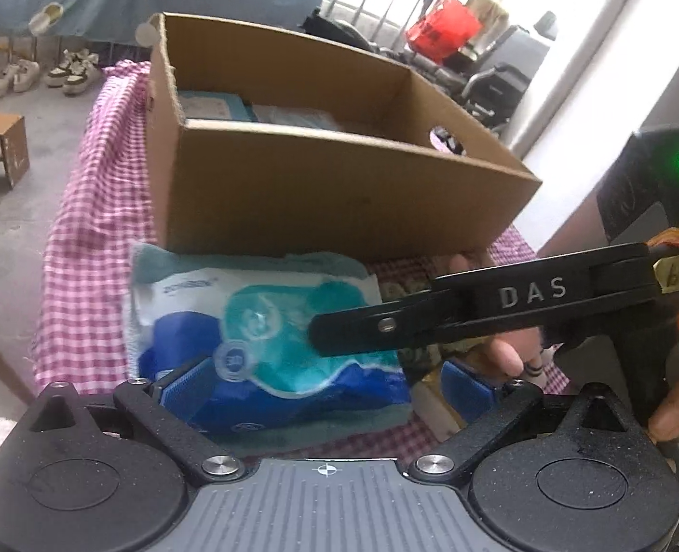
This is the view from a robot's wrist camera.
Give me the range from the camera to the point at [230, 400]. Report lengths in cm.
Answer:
15.9 centimetres.
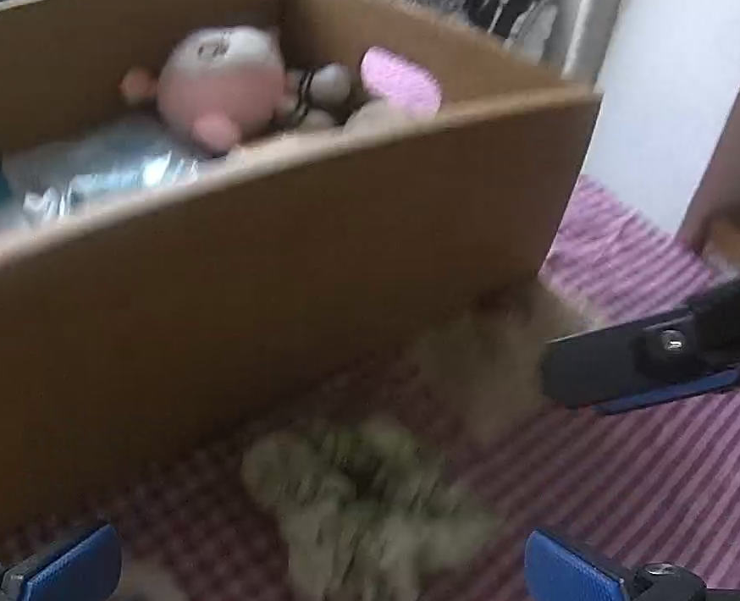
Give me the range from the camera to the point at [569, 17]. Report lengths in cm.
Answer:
110.9 centimetres.
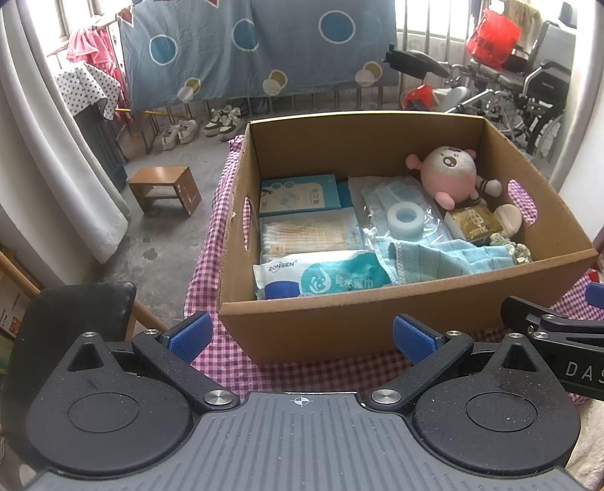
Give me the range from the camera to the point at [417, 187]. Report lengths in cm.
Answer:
38.6 centimetres.
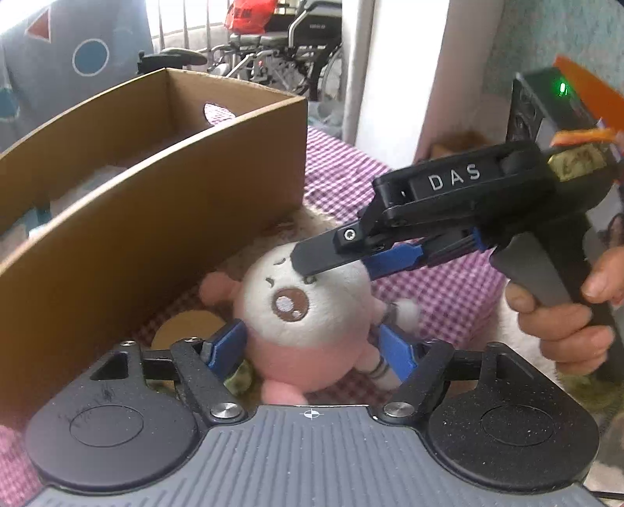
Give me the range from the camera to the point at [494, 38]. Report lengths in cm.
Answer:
75.7 centimetres.
